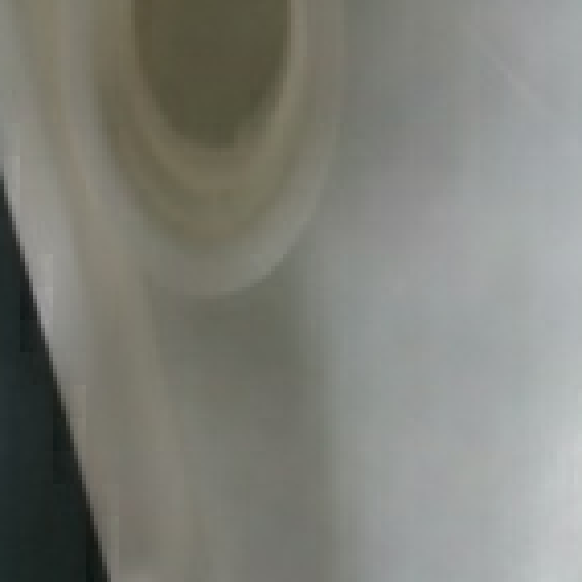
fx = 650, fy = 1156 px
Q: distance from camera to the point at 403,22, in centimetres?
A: The point at 403,22 appears at a camera distance of 10.8 centimetres.
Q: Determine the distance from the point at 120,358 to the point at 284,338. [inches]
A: The distance of the point at 120,358 from the point at 284,338 is about 1.2 inches.
